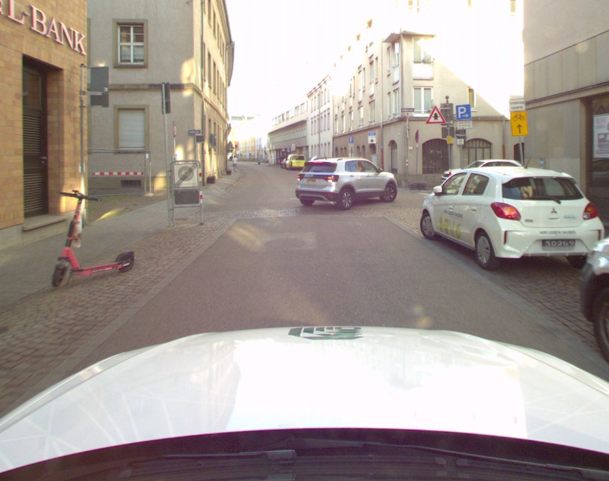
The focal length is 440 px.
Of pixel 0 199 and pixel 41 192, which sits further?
pixel 41 192

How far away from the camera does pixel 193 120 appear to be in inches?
860

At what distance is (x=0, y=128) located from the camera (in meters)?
7.56

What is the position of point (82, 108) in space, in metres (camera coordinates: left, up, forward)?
(5.14, 3.03, 10.11)

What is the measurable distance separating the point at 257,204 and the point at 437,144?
16.3m

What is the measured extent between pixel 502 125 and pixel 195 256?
67.0 ft

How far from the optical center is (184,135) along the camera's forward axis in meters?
21.9

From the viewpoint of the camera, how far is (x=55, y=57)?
910 cm

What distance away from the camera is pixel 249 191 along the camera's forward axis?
68.2 feet

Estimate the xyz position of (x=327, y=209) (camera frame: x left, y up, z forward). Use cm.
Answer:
(-73, 96, 1358)

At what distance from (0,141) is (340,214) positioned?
798 cm

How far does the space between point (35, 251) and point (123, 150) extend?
36.9 ft

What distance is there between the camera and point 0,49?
24.1 feet

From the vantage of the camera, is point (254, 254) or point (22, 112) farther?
point (22, 112)

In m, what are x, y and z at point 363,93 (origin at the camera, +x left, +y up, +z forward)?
(-4.27, 10.39, 30.61)

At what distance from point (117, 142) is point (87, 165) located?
1199 centimetres

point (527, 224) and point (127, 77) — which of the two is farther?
point (127, 77)

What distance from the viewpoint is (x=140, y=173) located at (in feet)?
62.3

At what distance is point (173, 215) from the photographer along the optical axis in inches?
524

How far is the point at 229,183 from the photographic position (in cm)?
2693

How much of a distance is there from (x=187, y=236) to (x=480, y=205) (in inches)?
229

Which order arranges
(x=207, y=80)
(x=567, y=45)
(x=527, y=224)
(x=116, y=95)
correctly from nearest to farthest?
(x=527, y=224) < (x=567, y=45) < (x=116, y=95) < (x=207, y=80)

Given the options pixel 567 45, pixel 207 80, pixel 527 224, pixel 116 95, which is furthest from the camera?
pixel 207 80
